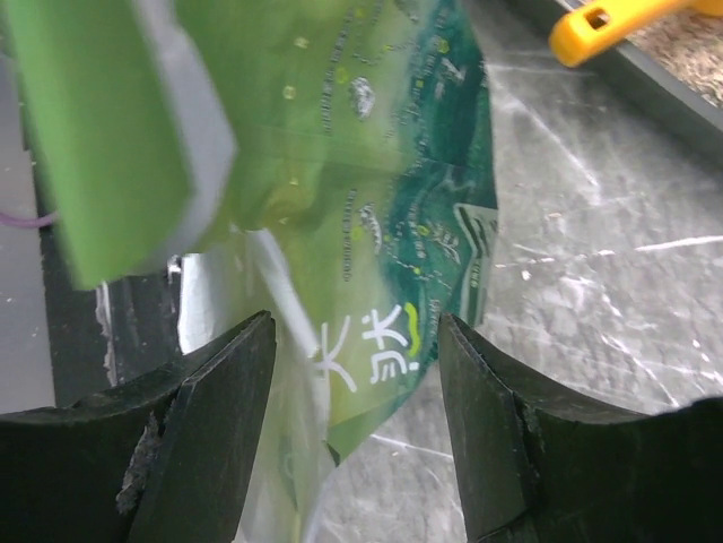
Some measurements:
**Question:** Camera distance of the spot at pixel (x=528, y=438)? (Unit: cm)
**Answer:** ~6.2 cm.

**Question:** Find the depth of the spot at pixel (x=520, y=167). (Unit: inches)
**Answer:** ~12.4 in.

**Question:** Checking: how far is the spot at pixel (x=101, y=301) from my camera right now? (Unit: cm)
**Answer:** ~34.8 cm.

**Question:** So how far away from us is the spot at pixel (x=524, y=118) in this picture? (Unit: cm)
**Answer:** ~31.6 cm.

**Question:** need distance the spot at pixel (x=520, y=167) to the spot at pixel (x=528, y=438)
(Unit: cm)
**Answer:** ~28.4 cm.

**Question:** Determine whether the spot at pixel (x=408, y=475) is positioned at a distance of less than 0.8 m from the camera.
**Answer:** Yes.

